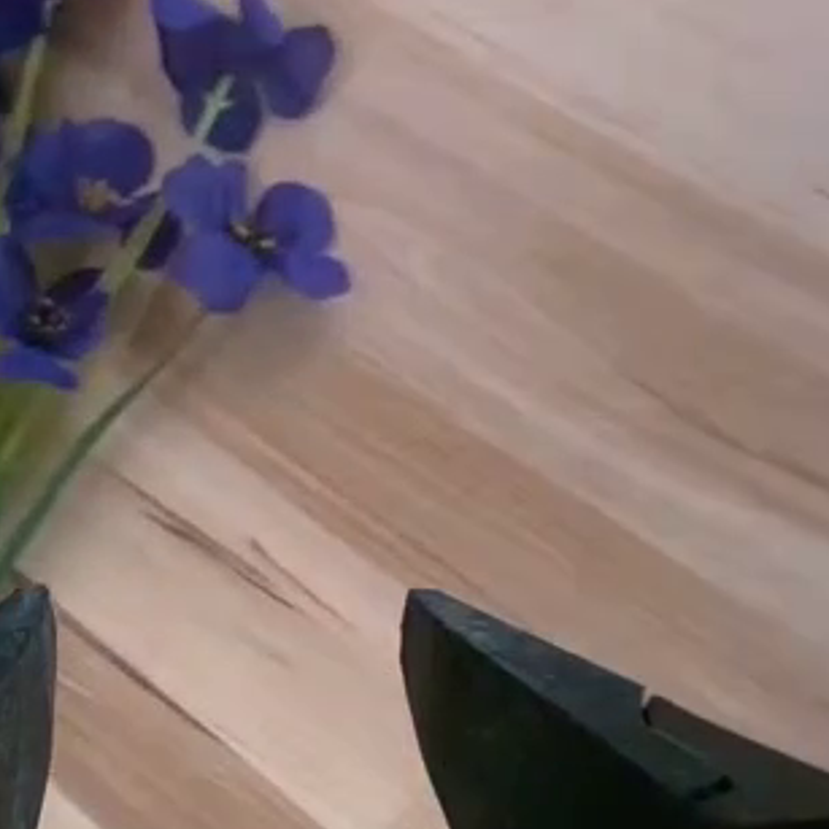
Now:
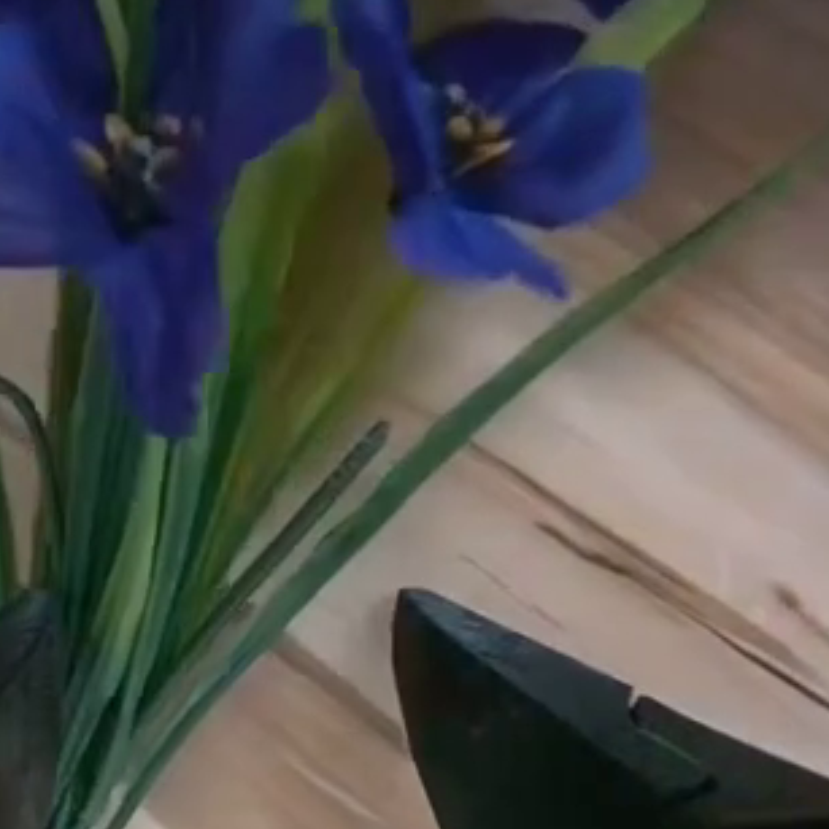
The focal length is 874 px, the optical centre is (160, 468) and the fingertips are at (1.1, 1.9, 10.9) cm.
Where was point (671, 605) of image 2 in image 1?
[209, 553]
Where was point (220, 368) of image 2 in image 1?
out of view
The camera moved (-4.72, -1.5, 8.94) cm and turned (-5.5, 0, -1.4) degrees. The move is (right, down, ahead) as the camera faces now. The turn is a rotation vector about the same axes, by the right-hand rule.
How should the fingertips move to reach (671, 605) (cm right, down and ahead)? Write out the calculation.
Same point in image 1: (209, 553)
Lens distortion: small
Without the rotation = (209, 553) rotated by (5.5, 0, 1.4) degrees = (208, 470)
Parallax in x = 208 - 671 = -463 px
Pixels from centre = 208 - 160 = 48 px
Depth = (focal length * move right - pixels from centre * move ahead) / parallax = (874 * (-4.72) - 48 * 8.94) / (-463) = (-4125.28 - 429.12) / (-463) = -4554.4 / (-463) = 9.8 cm
Right of the camera = (x - centre x) * depth / focal length = (671 - 160) * 9.8 / 874 = 5.7 cm
Down from the camera = (y - centre y) * depth / focal length = (605 - 468) * 9.8 / 874 = 1.5 cm
From the fingertips = (right, down, depth) - fingertips = (5.7, 1.5, 9.8) - (1.1, 1.9, 10.9) = (4.6, -0.4, -1.1) cm
Between the fingers? maybe
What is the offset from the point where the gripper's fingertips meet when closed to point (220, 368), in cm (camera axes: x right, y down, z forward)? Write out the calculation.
Same point in image 1: out of view, so can't triangulate
Depth ≈ 10.6 cm
Right of the camera = (x - centre x) * depth / focal length = (220 - 160) * 10.6 / 874 = 0.7 cm
Down from the camera = (y - centre y) * depth / focal length = (368 - 468) * 10.6 / 874 = -1.2 cm
From the fingertips = (right, down, depth) - fingertips = (0.7, -1.2, 10.6) - (1.1, 1.9, 10.9) = (-0.4, -3.1, -0.3) cm
Between the fingers? no
